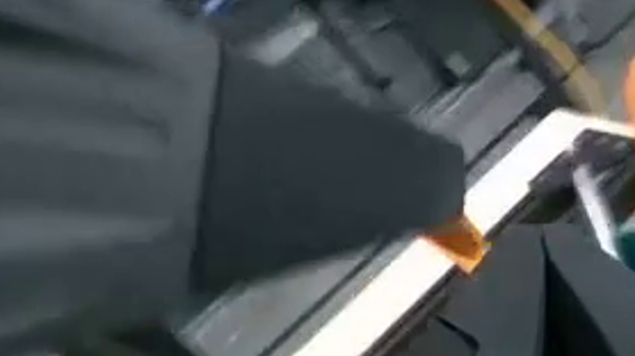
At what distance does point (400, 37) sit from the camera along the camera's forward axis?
3559mm

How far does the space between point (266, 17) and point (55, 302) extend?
3.61m

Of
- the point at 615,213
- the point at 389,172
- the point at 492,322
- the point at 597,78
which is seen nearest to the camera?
the point at 492,322

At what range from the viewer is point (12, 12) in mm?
77

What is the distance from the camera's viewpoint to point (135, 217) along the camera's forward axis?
0.08m

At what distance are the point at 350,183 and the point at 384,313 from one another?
44.3 cm

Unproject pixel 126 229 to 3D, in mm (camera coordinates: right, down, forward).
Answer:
(-19, 5, 82)

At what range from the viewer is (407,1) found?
3397 millimetres

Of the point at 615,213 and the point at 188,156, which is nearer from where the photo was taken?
the point at 188,156

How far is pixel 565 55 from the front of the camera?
276.9cm

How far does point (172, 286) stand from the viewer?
0.08m

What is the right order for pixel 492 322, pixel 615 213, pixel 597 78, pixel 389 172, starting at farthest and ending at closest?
pixel 597 78
pixel 615 213
pixel 389 172
pixel 492 322

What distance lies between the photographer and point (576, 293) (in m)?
0.08

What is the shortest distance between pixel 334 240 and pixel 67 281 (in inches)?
1.13

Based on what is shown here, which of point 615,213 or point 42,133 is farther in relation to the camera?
point 615,213

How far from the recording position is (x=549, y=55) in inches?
94.28

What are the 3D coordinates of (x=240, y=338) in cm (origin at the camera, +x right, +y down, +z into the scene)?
(-26.0, 58.8, 289.8)

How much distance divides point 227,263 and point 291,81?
22mm

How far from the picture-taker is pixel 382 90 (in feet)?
11.88

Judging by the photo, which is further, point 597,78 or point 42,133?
point 597,78

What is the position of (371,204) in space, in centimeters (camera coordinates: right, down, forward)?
(0.7, 0.3, 9.4)
